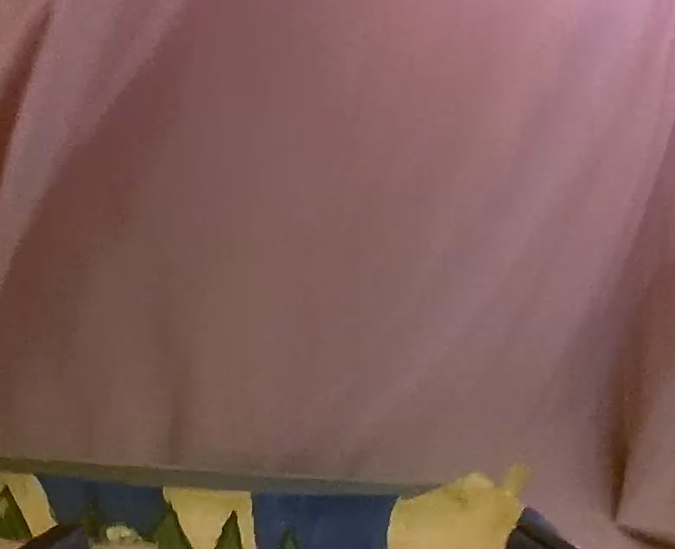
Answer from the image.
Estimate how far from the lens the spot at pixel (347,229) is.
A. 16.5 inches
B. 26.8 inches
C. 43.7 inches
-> A.
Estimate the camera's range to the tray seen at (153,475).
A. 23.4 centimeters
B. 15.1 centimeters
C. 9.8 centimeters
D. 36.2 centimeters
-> D.
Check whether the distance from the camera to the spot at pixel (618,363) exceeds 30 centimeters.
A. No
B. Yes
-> B.
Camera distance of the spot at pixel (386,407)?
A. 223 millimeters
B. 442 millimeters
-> B.
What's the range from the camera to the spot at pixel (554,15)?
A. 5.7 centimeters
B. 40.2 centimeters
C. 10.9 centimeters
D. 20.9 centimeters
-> B.
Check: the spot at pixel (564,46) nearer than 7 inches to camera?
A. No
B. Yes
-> A.
